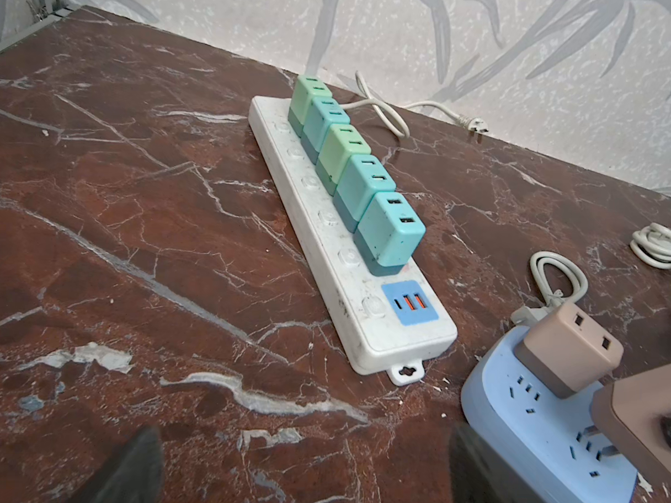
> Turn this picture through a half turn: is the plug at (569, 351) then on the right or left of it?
left
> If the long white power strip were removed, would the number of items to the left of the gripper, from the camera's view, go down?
no
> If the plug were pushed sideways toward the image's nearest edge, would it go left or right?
right
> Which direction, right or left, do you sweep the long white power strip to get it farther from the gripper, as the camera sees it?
right
